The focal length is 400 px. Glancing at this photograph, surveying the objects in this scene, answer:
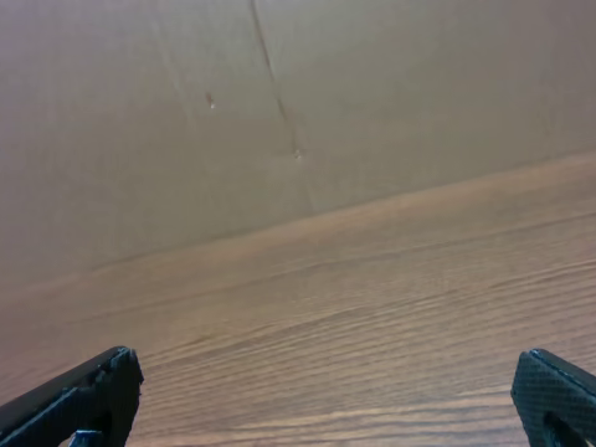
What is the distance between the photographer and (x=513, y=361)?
0.953 ft

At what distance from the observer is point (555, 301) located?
0.327m

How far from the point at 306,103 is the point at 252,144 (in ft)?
0.336

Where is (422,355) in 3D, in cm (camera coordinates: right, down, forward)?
(10.3, 10.9, 32.5)

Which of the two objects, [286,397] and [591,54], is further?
[591,54]

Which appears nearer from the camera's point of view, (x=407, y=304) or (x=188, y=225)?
(x=407, y=304)

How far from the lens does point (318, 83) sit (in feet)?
1.848

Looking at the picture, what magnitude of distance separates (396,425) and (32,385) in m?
0.419

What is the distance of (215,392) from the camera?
367 millimetres

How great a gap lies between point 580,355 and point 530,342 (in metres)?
0.034

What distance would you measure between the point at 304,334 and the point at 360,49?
1.244ft

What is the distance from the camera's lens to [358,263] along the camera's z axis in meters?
0.480

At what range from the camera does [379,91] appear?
1.826 ft

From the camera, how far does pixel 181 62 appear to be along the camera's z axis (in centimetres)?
57.5

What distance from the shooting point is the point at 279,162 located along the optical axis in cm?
62.1

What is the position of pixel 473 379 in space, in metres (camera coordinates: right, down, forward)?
(0.131, 0.116, 0.289)

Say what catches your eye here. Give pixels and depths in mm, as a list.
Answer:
- brown cardboard wall (243, 99): 587 mm

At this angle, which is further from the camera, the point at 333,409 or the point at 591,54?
the point at 591,54
